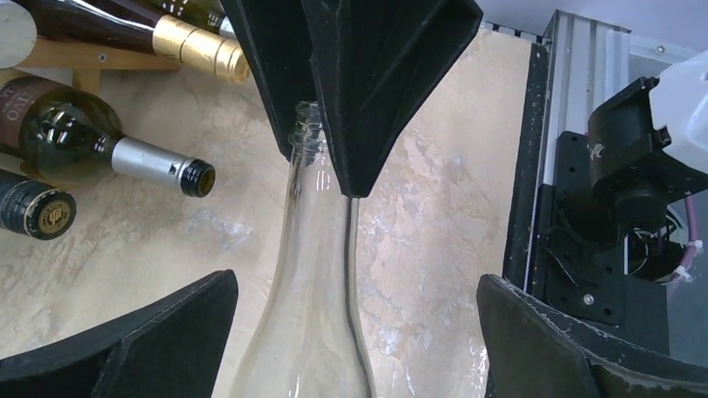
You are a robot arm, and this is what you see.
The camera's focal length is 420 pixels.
Which side edge of the image, right or left, would the black cap at (197, 179) reach if pushed sideways along the longest route out?
1: left
2: right
-> 2
Would a person facing the camera see the label at (22, 91) to the left of the black cap at (197, 179)?
1: yes
2: no
-> 2
If the gripper moved right, as seen from its wrist camera, would that carry it toward the label at (22, 91)?
1: yes
2: no
-> 2
Would the centre of the photo get closer to the rack at (86, 59) if the rack at (86, 59) were nudged slightly leftward?
1: yes
2: no
-> 2
